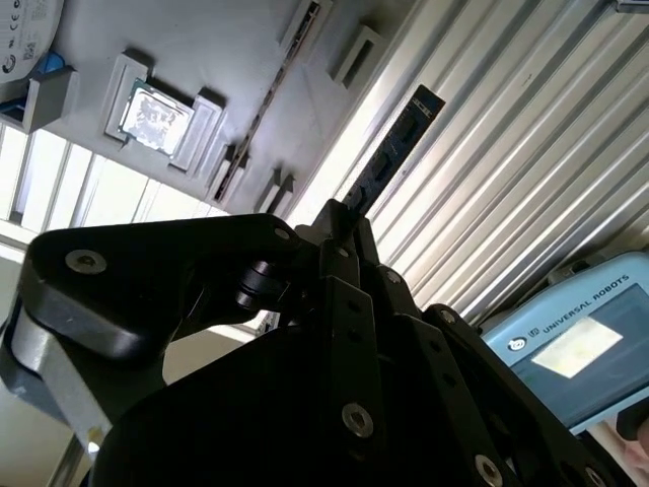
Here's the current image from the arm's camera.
Measured along its longest side, the ram at <398, 151> is about 49 millimetres.
The ram at <398, 151> is at a depth of 136 millimetres.
